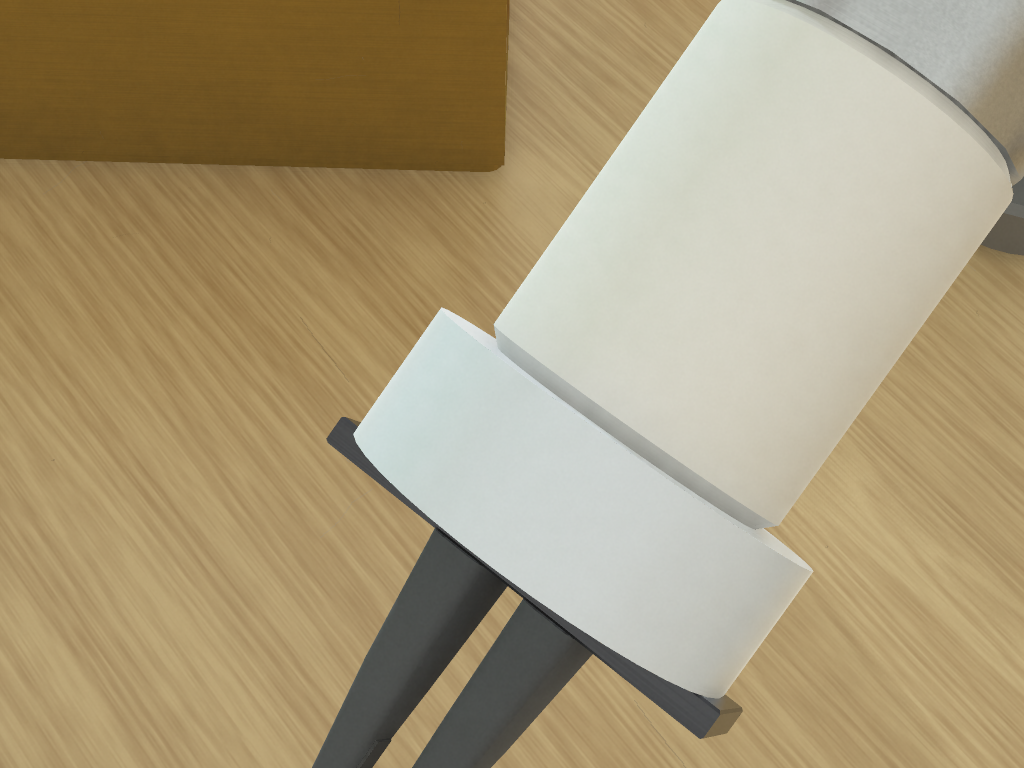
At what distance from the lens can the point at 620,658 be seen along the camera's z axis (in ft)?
0.90

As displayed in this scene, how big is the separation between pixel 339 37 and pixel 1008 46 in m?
0.48

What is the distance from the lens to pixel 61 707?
25.30 inches

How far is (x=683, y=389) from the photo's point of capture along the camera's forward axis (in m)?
0.26

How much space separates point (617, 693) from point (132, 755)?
19.7 centimetres

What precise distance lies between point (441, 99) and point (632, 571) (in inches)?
20.49

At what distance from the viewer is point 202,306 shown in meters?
0.75

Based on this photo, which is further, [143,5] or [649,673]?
[143,5]

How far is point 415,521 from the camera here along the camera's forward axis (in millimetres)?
692

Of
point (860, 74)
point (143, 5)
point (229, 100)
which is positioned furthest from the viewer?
point (229, 100)

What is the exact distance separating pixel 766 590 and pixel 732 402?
0.03m

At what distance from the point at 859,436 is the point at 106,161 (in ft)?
1.30

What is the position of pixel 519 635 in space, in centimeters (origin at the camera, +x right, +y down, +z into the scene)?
(0.1, 4.4, 27.9)

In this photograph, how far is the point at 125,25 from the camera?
0.70 m

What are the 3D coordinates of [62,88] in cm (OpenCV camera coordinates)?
(-21.1, -13.9, 74.2)

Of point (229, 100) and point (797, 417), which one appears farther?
point (229, 100)

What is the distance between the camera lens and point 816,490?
2.309 ft

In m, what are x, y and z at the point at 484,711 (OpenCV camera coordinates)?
(-0.005, 0.058, 0.281)

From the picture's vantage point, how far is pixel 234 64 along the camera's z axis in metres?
0.72

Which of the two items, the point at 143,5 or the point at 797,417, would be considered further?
the point at 143,5

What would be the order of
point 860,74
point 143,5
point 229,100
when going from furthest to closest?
point 229,100 → point 143,5 → point 860,74

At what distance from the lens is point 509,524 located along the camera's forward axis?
25.2 centimetres

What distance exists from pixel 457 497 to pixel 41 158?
604 mm
